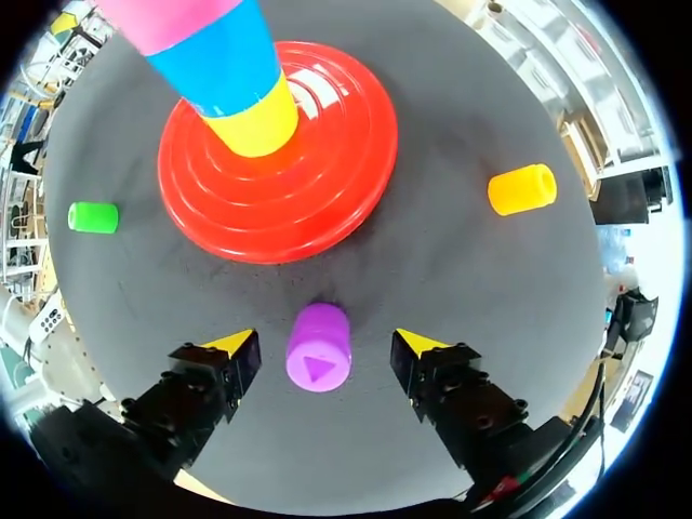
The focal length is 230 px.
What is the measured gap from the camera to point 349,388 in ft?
0.514

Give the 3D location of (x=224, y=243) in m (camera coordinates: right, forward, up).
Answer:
(-0.066, 0.127, 0.005)

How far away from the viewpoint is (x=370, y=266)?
15.0 cm

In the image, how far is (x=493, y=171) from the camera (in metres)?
0.144

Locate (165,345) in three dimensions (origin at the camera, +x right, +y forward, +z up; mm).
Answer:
(-154, 156, -86)

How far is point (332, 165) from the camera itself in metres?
0.123

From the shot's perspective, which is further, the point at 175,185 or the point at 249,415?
the point at 249,415

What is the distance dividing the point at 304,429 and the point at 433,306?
0.515ft

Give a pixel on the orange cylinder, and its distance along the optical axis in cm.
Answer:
(521,189), 10.7 cm

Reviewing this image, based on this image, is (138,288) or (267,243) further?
(138,288)

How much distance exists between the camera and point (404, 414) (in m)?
0.159

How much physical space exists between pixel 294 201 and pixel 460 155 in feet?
0.422

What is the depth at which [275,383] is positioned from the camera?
15.7 cm

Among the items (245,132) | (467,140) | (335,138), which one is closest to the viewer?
(245,132)

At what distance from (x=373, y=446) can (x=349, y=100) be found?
29.0 centimetres

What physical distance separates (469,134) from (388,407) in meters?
0.236

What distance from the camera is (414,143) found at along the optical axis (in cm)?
14.4

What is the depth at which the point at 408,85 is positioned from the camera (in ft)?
0.461
